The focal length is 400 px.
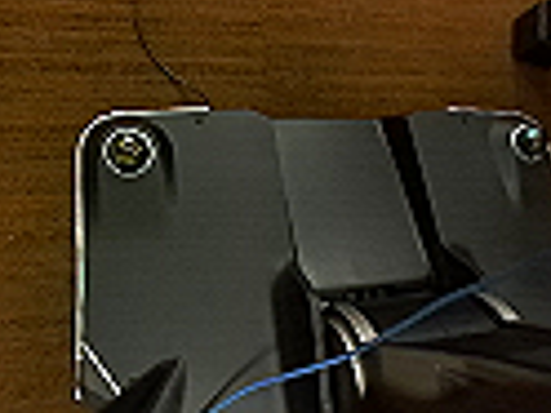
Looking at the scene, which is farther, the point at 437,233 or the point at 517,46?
the point at 517,46

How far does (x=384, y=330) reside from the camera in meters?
0.362

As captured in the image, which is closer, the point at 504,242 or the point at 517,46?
the point at 504,242

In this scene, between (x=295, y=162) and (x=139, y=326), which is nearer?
(x=139, y=326)

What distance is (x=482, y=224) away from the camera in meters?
0.549

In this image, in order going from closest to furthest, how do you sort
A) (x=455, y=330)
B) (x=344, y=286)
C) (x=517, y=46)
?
(x=455, y=330), (x=344, y=286), (x=517, y=46)

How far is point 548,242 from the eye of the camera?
575 millimetres

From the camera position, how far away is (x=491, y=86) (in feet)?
2.773

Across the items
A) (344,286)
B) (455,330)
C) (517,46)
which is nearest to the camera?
(455,330)

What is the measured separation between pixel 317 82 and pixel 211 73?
18.8 cm

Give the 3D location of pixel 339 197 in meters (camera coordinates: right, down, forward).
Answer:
(0.083, -0.012, 0.532)

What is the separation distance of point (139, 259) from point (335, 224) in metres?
0.242

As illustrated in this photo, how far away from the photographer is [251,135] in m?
0.487

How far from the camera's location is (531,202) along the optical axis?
584mm

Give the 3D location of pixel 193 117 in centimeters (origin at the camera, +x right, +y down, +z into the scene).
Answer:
(-9.8, -10.6, 47.2)

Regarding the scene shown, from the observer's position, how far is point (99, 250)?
0.405 meters

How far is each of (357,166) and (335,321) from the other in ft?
0.822

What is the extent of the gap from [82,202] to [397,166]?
0.409 meters

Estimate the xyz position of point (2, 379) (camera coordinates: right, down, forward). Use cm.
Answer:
(-38.3, 24.4, 53.8)

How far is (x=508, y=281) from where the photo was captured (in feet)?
1.756

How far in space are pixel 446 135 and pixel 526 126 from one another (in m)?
0.123

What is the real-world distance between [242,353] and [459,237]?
0.312m

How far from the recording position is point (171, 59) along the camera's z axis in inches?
26.65
